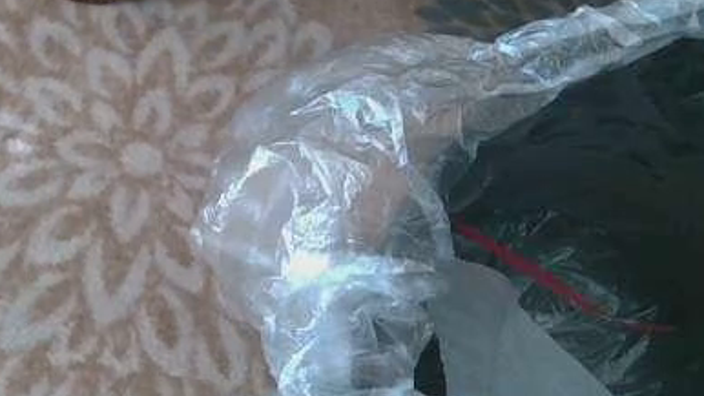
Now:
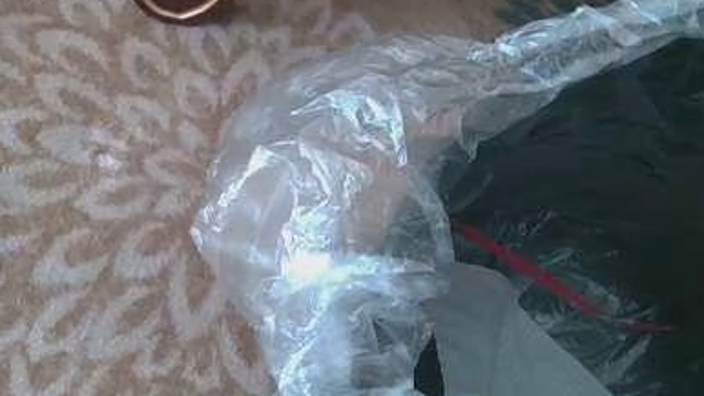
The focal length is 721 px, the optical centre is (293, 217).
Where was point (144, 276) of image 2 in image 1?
[58, 261]
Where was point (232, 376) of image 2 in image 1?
[152, 359]
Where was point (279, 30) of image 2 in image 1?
[196, 5]
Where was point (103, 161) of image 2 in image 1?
[12, 146]
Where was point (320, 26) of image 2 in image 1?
[237, 1]
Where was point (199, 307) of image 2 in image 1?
[117, 290]
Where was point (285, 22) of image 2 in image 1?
out of view
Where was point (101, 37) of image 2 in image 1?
[7, 18]
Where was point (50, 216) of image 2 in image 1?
out of view
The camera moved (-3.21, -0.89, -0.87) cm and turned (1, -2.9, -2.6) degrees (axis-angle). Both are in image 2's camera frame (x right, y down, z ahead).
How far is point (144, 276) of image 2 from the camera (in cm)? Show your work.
In image 1: (58, 261)
Lens distortion: small
Without the rotation = (58, 261) rotated by (-1, 2.9, 2.6) degrees = (96, 263)
Disparity in x = 96 - 144 = -48 px
Pixels from centre = 96 - 293 = -197 px
Depth = (focal length * move right - pixels from centre * move ahead) / disparity = (721 * (-3.21) - (-197) * (-0.87)) / (-48) = (-2314.41 - 171.39) / (-48) = -2485.8 / (-48) = 51.8 cm
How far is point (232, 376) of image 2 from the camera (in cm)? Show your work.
In image 1: (152, 359)
Lens distortion: small
Without the rotation = (152, 359) rotated by (-1, 2.9, 2.6) degrees = (183, 365)
Disparity in x = 183 - 232 = -49 px
Pixels from centre = 183 - 293 = -110 px
Depth = (focal length * move right - pixels from centre * move ahead) / disparity = (721 * (-3.21) - (-110) * (-0.87)) / (-49) = (-2314.41 - 95.7) / (-49) = -2410.11 / (-49) = 49.2 cm
